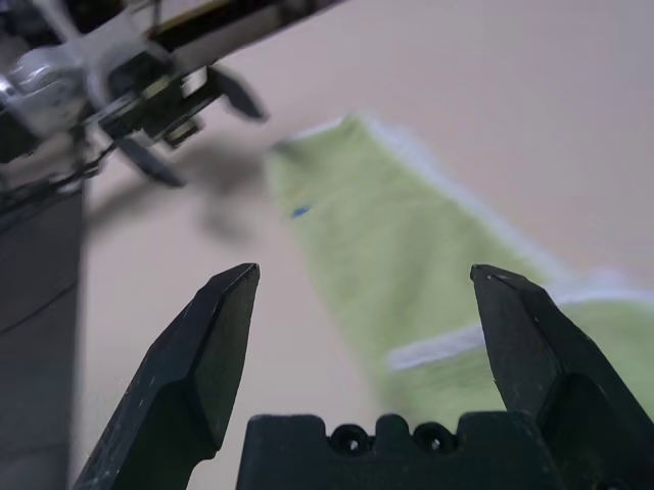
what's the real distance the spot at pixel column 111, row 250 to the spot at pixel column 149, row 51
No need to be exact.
Somewhere around 17 cm.
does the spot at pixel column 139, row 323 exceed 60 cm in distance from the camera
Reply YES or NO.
NO
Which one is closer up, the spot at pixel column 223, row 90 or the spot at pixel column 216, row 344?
I'd say the spot at pixel column 216, row 344.
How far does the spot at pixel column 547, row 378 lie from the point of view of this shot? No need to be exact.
Around 8 cm.
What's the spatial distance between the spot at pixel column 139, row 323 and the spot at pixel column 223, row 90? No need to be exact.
Approximately 21 cm.
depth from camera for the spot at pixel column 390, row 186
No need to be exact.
It's roughly 29 cm from the lens.
